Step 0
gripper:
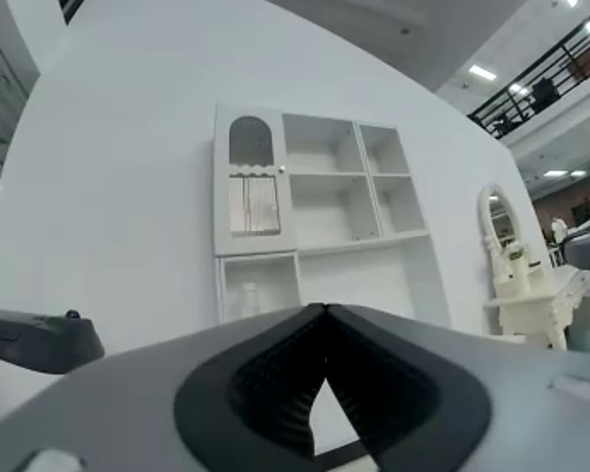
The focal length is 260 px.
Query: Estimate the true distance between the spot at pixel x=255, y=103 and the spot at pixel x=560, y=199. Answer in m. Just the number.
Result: 7.28
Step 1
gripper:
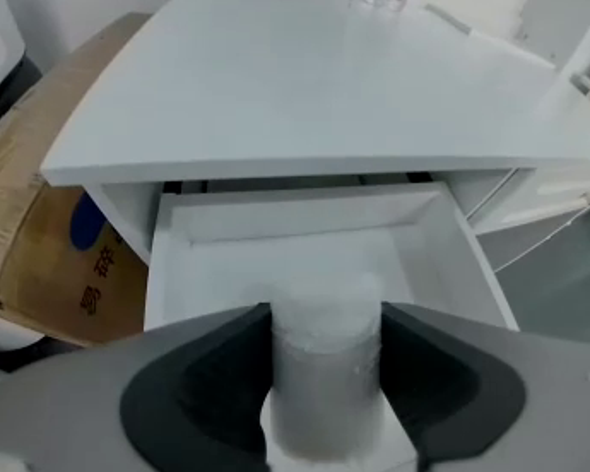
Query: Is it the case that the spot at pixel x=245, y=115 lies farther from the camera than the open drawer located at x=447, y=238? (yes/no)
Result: no
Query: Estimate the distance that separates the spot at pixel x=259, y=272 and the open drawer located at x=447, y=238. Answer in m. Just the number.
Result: 0.24
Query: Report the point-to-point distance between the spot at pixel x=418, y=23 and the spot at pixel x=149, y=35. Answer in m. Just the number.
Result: 0.44
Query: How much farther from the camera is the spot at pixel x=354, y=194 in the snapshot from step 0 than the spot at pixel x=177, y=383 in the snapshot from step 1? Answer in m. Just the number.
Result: 1.17
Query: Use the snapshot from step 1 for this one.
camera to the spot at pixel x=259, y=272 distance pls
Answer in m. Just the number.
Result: 0.31
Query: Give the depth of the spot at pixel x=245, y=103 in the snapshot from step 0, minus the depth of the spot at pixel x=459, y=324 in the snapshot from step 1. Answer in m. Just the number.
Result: 1.21
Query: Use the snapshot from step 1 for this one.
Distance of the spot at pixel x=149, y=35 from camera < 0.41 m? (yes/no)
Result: yes
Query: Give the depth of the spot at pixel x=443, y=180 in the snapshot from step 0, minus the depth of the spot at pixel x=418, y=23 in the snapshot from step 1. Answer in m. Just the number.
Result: 1.27
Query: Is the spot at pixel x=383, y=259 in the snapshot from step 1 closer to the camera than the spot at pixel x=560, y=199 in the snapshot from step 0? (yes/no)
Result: yes
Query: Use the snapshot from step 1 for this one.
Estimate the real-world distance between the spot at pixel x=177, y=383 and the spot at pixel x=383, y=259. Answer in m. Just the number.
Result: 0.32
